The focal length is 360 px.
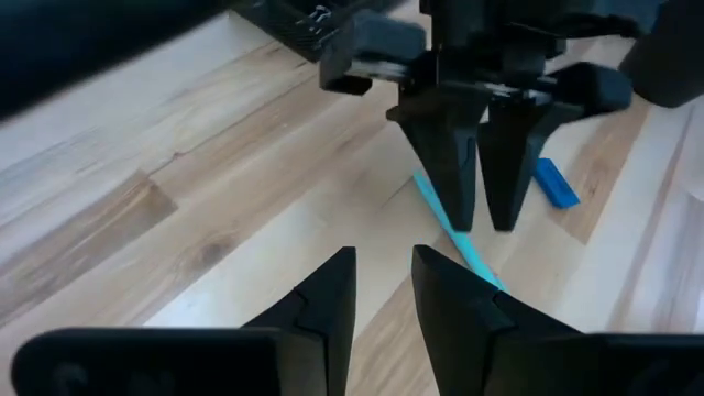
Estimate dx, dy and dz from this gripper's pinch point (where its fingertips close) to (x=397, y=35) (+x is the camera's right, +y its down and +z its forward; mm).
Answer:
(9, -91, 44)

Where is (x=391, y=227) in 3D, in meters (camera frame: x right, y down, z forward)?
(0.025, 0.018, 0.246)

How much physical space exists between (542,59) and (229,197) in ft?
0.656

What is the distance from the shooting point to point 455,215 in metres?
0.198

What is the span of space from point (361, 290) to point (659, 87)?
41.1cm

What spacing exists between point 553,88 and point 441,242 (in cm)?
11.9

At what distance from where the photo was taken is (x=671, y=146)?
37.0cm

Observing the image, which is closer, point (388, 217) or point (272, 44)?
point (388, 217)

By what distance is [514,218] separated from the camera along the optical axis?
0.673 ft

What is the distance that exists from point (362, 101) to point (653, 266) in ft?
0.883

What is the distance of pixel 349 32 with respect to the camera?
0.502ft

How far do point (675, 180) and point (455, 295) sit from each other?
0.399 metres

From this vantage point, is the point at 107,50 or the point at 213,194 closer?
the point at 213,194

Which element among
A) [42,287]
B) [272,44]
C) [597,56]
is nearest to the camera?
[42,287]

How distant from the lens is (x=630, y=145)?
0.355 metres

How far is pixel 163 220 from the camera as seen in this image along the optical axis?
21.4cm

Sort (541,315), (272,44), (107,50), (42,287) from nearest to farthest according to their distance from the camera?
(541,315) → (42,287) → (107,50) → (272,44)

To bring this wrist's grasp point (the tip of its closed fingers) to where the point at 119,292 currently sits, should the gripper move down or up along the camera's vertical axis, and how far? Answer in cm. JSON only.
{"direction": "down", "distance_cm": 2.9}

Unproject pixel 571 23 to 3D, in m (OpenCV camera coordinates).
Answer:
(0.096, -0.079, 0.155)

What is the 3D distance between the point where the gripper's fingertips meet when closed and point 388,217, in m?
0.141

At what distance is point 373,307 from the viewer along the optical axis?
0.214m

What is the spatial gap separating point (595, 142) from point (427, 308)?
1.134 ft

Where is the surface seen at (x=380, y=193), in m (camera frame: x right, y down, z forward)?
(0.019, -0.006, 0.259)

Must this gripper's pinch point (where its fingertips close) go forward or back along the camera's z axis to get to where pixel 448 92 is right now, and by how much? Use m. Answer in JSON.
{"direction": "forward", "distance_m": 0.063}

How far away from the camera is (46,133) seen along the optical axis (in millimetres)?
226

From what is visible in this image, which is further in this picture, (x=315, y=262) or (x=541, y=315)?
(x=315, y=262)

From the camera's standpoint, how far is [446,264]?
89 mm
